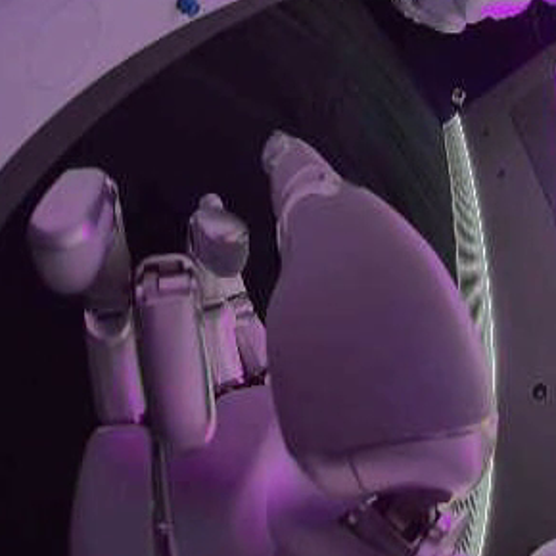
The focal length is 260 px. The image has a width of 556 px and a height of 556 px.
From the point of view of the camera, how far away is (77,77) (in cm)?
15.3

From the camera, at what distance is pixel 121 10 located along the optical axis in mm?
142

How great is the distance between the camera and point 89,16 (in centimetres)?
11.8

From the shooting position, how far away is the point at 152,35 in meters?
0.20

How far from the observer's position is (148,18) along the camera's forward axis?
0.18 metres

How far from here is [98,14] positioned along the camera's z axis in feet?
0.41
